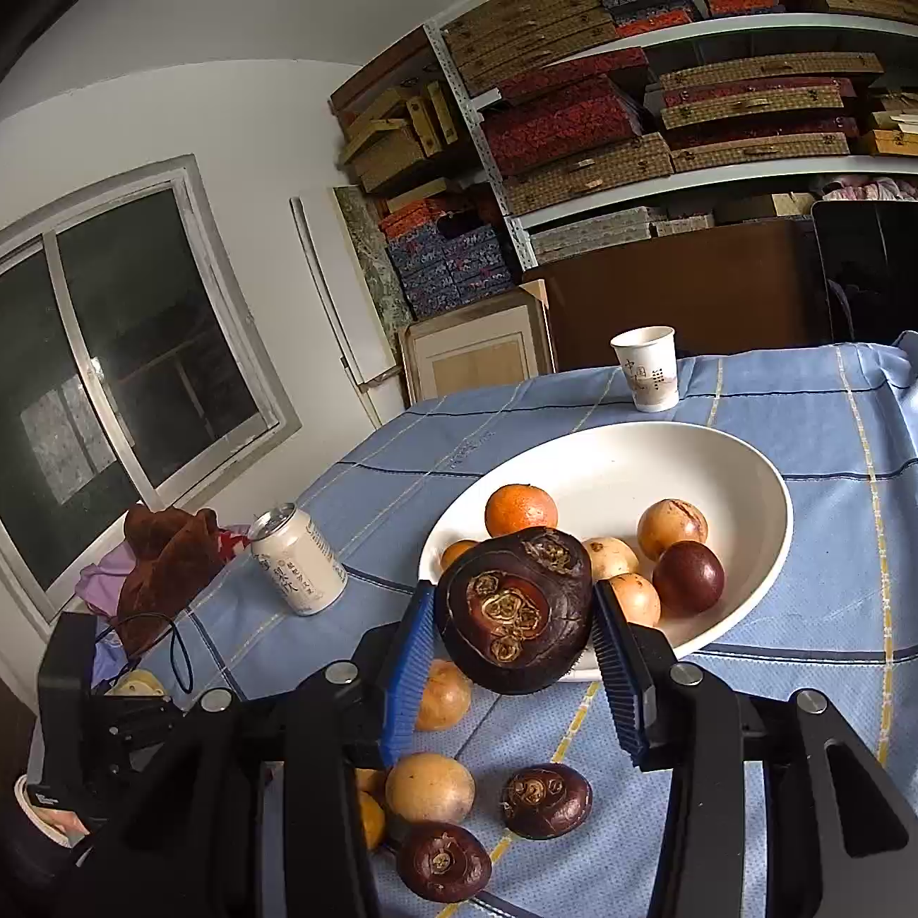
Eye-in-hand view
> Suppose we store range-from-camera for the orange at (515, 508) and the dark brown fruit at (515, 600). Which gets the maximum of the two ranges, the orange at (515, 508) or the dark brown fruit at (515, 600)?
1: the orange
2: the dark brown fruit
1: the orange
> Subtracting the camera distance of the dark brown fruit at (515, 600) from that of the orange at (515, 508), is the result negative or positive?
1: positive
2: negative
1: positive
